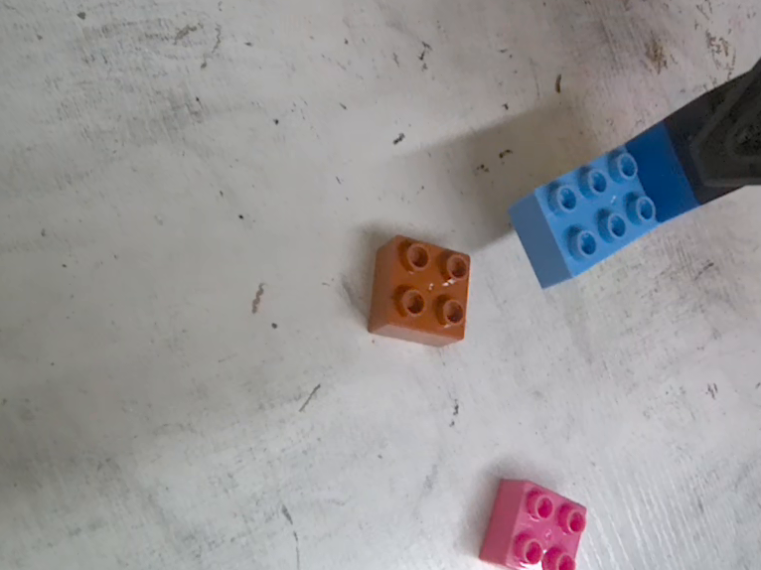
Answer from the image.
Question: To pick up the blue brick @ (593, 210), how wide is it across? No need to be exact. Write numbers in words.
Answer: three centimetres

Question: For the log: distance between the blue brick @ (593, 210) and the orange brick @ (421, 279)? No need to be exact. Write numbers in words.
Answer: seven centimetres

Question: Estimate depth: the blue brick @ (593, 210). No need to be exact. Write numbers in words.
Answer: twenty-five centimetres

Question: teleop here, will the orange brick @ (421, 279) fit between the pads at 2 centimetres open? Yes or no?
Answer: no

